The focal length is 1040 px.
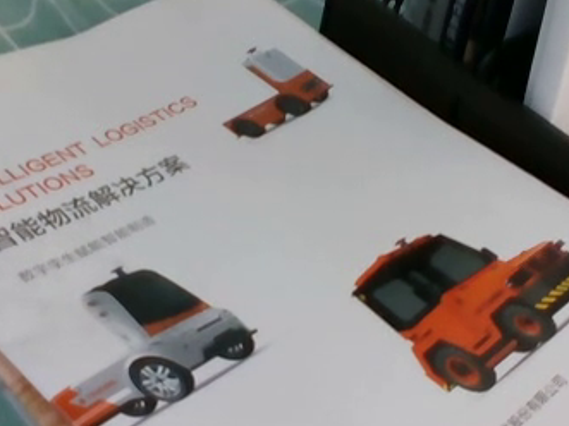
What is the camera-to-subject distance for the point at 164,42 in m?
0.48

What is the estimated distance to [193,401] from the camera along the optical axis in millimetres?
333

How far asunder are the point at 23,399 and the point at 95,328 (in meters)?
0.03

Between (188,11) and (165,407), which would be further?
(188,11)

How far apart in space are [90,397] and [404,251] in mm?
138

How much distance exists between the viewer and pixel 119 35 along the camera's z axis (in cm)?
48.1

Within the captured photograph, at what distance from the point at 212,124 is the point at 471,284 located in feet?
0.43

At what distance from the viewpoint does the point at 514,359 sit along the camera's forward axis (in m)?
0.36

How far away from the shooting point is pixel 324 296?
378 millimetres

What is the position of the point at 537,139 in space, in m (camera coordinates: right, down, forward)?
(0.104, -0.030, 0.430)

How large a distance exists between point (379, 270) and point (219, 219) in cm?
6.5

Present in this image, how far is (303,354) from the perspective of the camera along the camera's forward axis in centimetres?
35.6

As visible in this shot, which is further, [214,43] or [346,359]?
[214,43]

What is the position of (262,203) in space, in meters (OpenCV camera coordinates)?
(-0.009, -0.004, 0.411)

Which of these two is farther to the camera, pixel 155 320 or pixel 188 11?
pixel 188 11

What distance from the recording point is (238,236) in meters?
0.40

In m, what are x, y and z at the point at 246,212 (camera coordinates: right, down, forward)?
(-0.015, 0.000, 0.406)

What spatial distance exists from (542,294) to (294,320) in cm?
9.4

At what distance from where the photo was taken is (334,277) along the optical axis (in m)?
0.39

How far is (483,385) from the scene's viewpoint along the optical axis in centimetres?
35.5

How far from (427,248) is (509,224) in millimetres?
37
